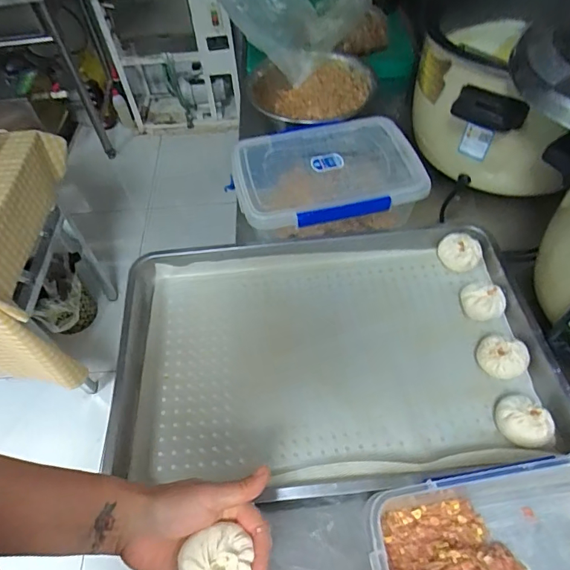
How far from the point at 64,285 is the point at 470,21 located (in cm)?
136.6

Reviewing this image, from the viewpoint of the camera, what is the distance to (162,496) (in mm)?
357

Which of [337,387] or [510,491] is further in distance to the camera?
[337,387]

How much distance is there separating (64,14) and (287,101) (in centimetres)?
172.9

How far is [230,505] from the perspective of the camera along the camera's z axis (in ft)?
1.221

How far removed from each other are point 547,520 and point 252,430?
1.187 feet

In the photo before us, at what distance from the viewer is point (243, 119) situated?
0.997 m

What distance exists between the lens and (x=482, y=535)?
487mm

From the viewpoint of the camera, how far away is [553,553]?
486 mm

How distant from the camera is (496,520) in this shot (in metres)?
0.508

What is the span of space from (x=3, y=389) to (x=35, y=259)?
0.546 meters

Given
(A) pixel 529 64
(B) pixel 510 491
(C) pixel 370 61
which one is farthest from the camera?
(C) pixel 370 61

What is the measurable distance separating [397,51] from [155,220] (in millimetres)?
1629

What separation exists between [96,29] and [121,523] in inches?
92.31

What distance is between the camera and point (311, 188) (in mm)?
725

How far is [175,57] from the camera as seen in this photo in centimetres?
203.0

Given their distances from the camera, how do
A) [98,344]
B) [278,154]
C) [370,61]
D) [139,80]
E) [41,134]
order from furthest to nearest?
1. [139,80]
2. [98,344]
3. [41,134]
4. [370,61]
5. [278,154]

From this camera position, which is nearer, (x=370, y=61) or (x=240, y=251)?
(x=240, y=251)

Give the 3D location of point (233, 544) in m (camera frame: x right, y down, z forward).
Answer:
(-0.043, 0.216, 0.359)

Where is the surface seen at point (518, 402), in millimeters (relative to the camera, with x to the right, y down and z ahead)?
(294, 148, 554)

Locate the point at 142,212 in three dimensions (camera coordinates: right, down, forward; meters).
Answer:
(-0.718, -0.362, 2.172)

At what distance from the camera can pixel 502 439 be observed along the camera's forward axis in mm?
560

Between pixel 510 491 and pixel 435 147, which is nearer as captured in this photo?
pixel 510 491
